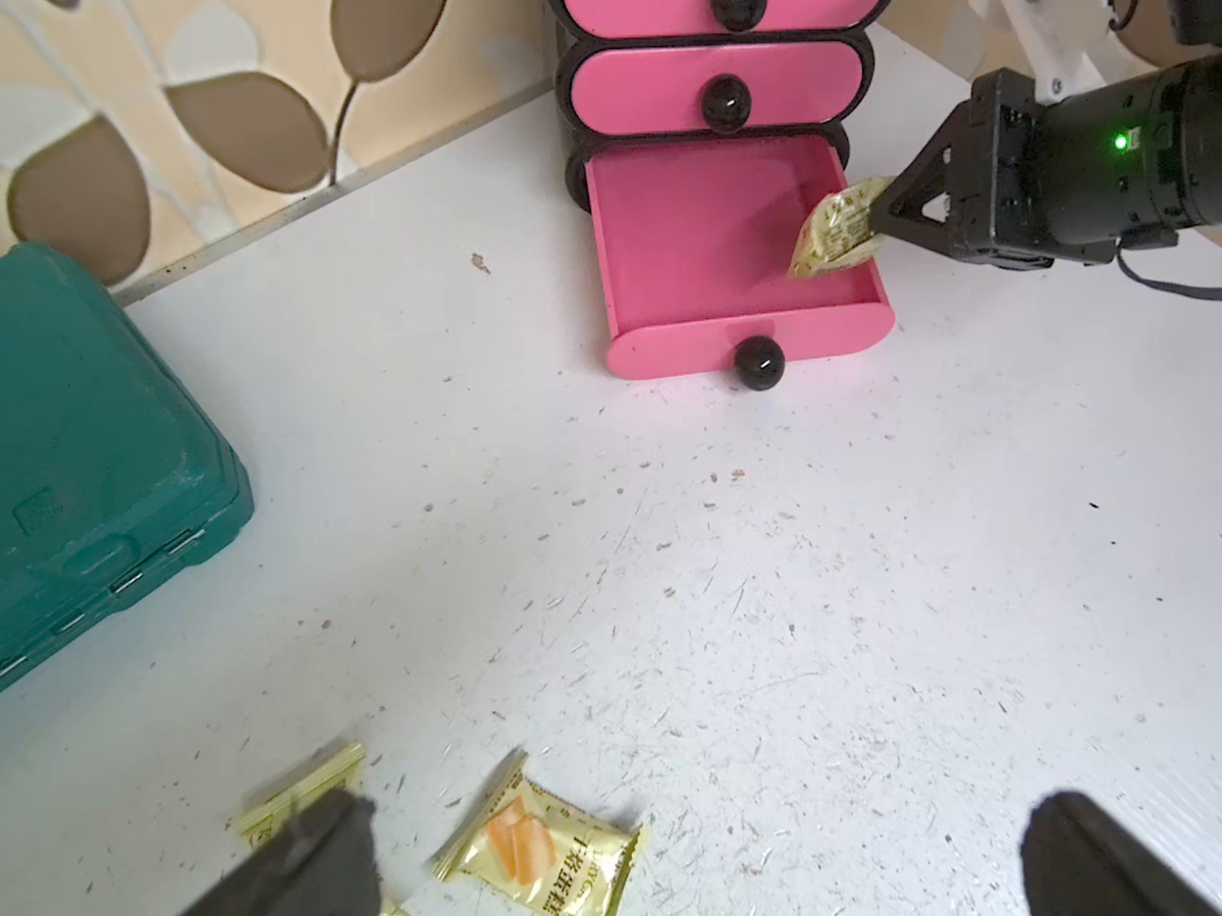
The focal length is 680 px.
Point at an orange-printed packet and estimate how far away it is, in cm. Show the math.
Position in the image: (536, 846)
Edges: (474, 808), (618, 906)
Size in pixels = √((618 − 474)² + (906 − 808)²) = 174 px
Actual size ≈ 7.1 cm
Distance from the camera = focal length × actual size / size in pixels = 680 × 7.1 / 174 = 27.7 cm
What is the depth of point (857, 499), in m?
0.40
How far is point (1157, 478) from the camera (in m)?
0.42
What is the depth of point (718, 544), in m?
0.37
